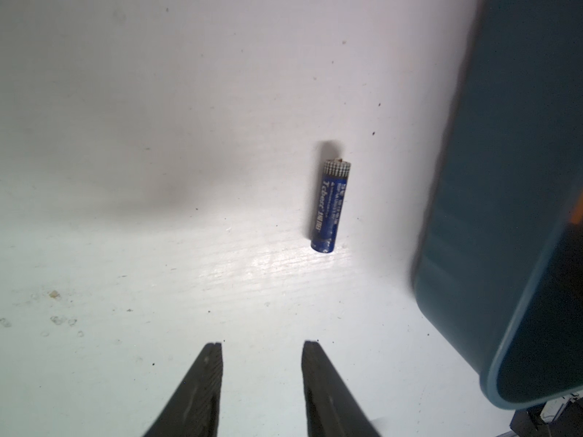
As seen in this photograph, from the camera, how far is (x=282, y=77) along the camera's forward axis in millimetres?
111

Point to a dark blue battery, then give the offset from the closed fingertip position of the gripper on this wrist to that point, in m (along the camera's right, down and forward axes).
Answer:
(330, 207), offset (0.030, -0.055, 0.035)

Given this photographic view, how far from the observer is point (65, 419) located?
0.453ft

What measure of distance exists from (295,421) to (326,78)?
0.241 metres

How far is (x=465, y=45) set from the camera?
0.444ft

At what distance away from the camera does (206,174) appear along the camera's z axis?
115mm

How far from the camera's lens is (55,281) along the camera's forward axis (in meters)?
0.109

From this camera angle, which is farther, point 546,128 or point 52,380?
point 52,380

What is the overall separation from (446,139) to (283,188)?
0.333 feet

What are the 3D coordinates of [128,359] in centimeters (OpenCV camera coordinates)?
(-9.8, 7.9, 13.7)

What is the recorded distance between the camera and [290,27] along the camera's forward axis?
0.344 ft

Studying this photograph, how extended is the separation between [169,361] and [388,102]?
190mm

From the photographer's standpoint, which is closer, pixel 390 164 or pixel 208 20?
pixel 208 20

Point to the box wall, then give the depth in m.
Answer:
(524, 188), 0.112 m

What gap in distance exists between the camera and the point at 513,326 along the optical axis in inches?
4.71

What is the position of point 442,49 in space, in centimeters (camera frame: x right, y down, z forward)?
(7.5, -8.0, 13.2)

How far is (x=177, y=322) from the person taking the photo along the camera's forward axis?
139mm

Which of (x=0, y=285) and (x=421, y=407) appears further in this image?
(x=421, y=407)

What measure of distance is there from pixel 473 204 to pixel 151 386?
0.213 meters
